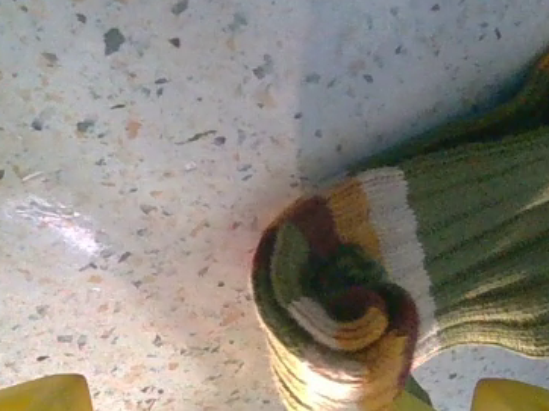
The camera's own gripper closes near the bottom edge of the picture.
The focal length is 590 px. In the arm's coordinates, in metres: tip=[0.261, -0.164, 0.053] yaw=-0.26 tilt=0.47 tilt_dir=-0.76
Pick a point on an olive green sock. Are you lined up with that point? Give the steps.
Olive green sock: pixel (514, 238)
Going straight down, the gripper lands at: (196, 233)
Gap right in the picture: about 0.082 m
Gap up in the picture: about -0.023 m
Picture right, in the arm's axes = (cos(yaw), sin(yaw)) = (cos(-0.26), sin(-0.26)) = (0.966, -0.257)
Picture up, in the arm's axes = (-sin(yaw), cos(yaw)) = (0.257, 0.966)
Move = gap right * picture right + gap up * picture up = 0.082 * (0.966, -0.257) + (-0.023) * (0.257, 0.966) = (0.073, -0.043) m
Goal = tip + move = (0.261, -0.164) + (0.073, -0.043) = (0.334, -0.207) m
Length of the move = sqrt(0.073^2 + (-0.043)^2) = 0.085 m
Lined up (within 0.02 m)? 0.085 >= 0.02, so no
